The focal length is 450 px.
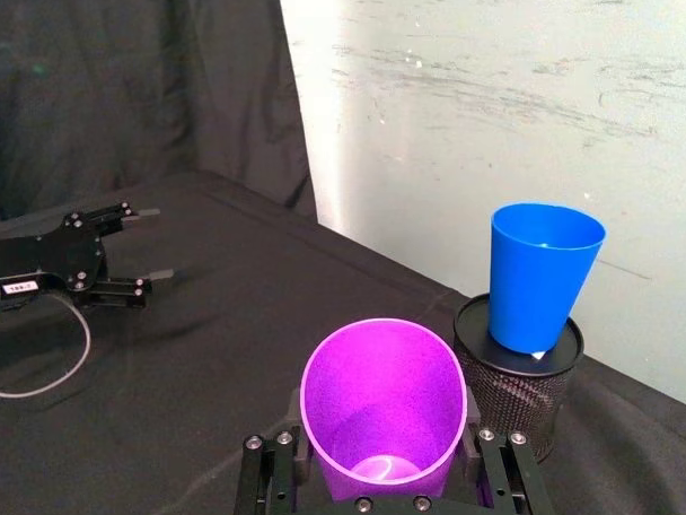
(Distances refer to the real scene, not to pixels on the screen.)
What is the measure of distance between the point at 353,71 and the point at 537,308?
743 millimetres

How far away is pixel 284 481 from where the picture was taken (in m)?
0.126

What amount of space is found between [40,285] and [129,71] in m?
0.524

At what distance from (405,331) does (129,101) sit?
0.775 m

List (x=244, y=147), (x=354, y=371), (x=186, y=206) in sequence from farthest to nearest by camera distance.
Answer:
(x=244, y=147) > (x=186, y=206) > (x=354, y=371)

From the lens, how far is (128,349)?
0.435 m

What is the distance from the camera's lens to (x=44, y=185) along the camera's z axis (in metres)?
0.748

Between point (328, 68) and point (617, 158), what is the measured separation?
23.33 inches

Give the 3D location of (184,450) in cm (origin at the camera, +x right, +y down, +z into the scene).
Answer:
(-12.1, 14.8, 33.9)

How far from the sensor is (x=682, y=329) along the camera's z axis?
0.583m

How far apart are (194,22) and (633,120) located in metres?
0.709

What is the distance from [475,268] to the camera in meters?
0.823

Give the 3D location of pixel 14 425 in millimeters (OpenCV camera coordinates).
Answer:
(-269, 137, 363)

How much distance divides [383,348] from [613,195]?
562 millimetres

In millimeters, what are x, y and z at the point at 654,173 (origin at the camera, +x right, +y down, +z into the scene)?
(386, -104, 541)

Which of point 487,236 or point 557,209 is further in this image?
point 487,236

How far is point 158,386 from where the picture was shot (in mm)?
394

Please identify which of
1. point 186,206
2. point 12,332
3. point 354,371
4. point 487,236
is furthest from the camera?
point 487,236

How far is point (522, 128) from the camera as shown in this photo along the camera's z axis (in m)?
0.652

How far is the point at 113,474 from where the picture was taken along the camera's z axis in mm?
322

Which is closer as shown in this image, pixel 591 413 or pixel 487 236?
pixel 591 413

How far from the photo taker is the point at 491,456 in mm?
132

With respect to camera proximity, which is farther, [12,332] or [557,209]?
[12,332]
